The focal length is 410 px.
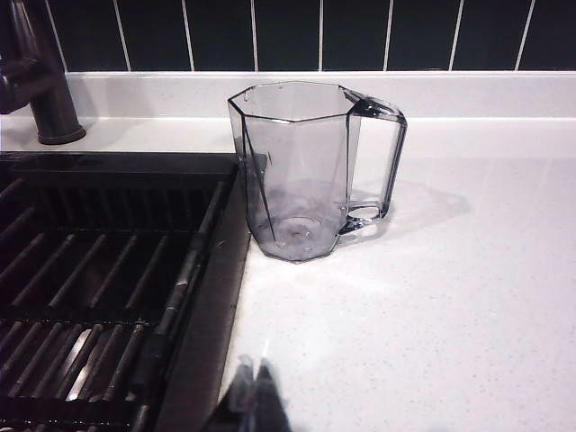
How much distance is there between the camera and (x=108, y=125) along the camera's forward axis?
50.5cm

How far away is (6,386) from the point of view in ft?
0.87

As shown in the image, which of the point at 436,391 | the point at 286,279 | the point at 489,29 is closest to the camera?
the point at 436,391

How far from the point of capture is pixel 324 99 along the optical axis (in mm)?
272

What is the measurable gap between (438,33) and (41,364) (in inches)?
19.63

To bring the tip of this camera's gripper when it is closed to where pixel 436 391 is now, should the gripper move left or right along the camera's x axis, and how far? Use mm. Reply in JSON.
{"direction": "right", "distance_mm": 77}

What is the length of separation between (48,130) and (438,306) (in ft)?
1.42

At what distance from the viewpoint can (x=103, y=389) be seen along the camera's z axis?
265mm

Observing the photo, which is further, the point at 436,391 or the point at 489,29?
the point at 489,29

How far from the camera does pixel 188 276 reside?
26.8 centimetres

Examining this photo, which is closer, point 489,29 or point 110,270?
point 110,270

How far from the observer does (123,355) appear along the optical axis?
285 millimetres

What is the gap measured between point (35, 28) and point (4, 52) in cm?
3.9

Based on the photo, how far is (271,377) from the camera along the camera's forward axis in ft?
0.66

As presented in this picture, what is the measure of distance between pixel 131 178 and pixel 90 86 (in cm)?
20.0

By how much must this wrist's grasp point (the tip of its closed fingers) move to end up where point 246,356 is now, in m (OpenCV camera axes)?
(-0.015, 0.036, 0.115)

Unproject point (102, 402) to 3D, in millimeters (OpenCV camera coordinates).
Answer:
(-118, 117, 255)

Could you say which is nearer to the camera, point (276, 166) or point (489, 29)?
point (276, 166)

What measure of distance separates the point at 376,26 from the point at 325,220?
31.3 centimetres

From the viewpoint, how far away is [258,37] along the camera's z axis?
480mm

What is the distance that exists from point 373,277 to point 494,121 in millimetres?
347

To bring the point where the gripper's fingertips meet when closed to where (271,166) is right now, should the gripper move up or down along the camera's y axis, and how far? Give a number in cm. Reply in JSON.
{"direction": "up", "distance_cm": 6.5}

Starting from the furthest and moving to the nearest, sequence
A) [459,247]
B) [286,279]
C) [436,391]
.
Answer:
[459,247]
[286,279]
[436,391]

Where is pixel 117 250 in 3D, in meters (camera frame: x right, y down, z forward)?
(-0.167, 0.034, 0.390)

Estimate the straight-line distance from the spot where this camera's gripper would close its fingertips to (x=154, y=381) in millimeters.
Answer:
120

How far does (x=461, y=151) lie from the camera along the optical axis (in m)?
0.43

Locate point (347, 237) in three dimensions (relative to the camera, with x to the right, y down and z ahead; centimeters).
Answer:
(4.0, 1.7, 30.1)
